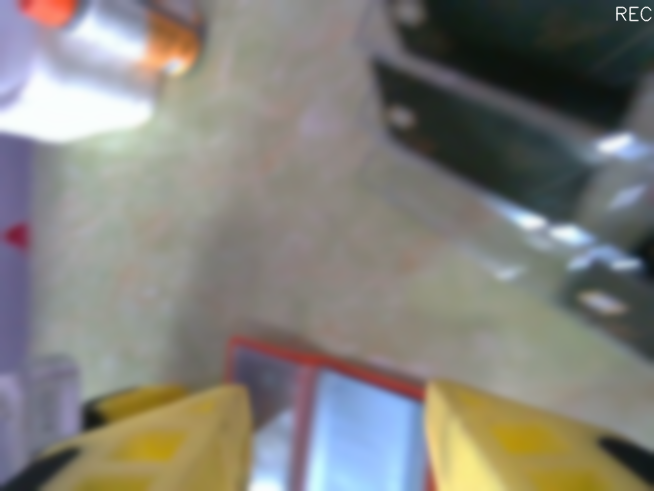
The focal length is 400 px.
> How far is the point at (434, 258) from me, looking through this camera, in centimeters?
about 20.2 centimeters
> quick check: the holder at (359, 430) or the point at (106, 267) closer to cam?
the holder at (359, 430)
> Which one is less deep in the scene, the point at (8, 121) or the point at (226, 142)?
the point at (226, 142)
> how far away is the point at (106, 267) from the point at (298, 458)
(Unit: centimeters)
about 28.5 centimeters
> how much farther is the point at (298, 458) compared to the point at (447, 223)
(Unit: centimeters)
about 4.6 centimeters
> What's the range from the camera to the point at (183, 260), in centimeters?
about 32.7 centimeters
